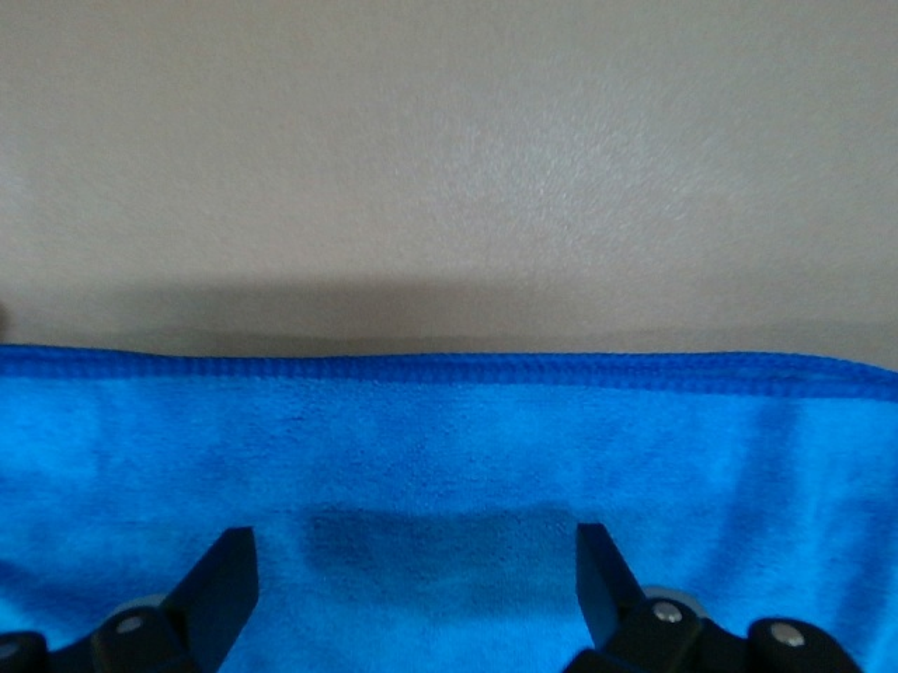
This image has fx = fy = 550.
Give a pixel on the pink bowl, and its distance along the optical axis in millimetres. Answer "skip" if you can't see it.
skip
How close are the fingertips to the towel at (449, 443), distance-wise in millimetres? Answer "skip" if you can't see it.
It's 32 mm.
